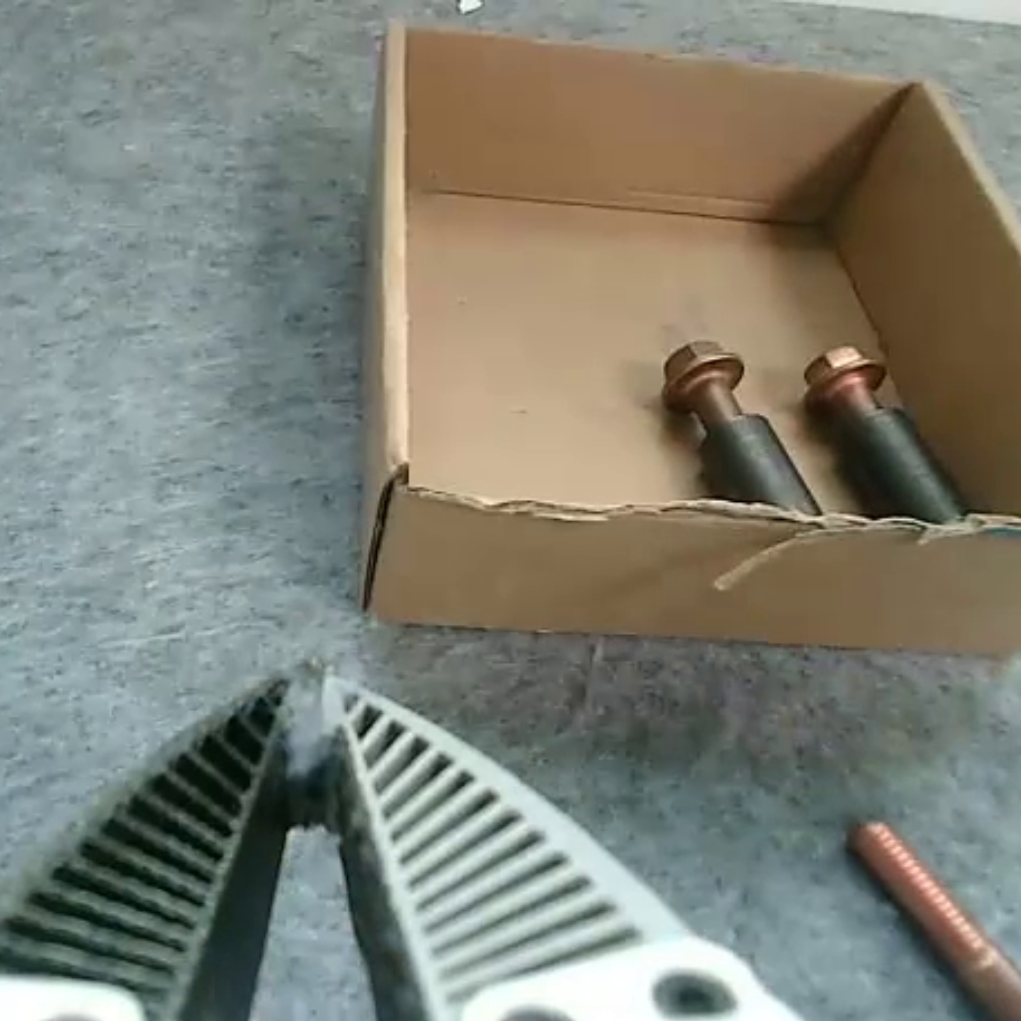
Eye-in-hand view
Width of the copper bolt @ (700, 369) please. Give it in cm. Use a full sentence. The physical width of the copper bolt @ (700, 369) comes out to 1.8 cm.
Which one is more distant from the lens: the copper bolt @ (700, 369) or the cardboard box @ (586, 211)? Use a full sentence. Between the copper bolt @ (700, 369) and the cardboard box @ (586, 211), the more distant from the lens is the cardboard box.
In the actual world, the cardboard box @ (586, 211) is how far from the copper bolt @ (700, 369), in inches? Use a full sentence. As the crow flies, the cardboard box @ (586, 211) to the copper bolt @ (700, 369) is 3.3 in.
